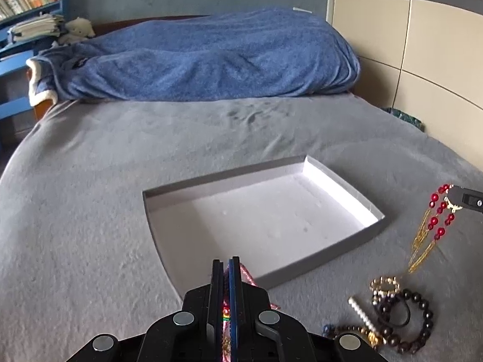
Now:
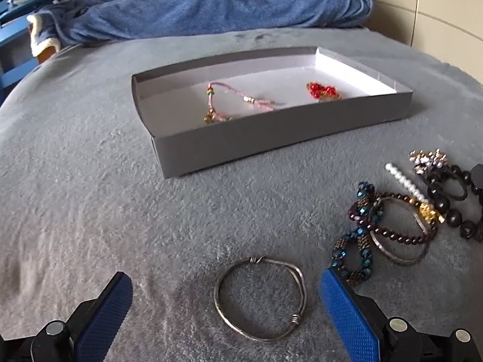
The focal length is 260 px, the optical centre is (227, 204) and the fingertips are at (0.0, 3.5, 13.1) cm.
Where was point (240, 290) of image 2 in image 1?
out of view
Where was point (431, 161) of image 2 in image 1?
[386, 293]
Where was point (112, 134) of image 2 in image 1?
[130, 256]
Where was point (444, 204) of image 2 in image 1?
[388, 331]
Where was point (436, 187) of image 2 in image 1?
[384, 317]
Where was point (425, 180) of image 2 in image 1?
[377, 310]
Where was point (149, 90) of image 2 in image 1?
[156, 204]
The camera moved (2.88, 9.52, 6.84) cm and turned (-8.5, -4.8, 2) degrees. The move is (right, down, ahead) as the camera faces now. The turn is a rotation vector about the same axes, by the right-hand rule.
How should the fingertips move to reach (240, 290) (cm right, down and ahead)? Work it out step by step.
Same point in image 1: out of view, so can't triangulate
Depth ≈ 12.6 cm
Right of the camera ≈ 0.7 cm
Down from the camera ≈ 4.4 cm
From the fingertips = (right, down, depth) - fingertips = (0.7, 4.4, 12.6) - (0.0, 3.5, 13.1) = (0.7, 0.9, -0.5) cm
Between the fingers? yes
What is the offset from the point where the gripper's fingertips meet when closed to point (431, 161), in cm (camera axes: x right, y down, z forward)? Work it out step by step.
Same point in image 1: (386, 293)
Lens distortion: too large to triangulate
Depth ≈ 16.8 cm
Right of the camera ≈ 17.4 cm
Down from the camera ≈ -3.6 cm
From the fingertips = (right, down, depth) - fingertips = (17.4, -3.6, 16.8) - (0.0, 3.5, 13.1) = (17.4, -7.1, 3.7) cm
Between the fingers? no
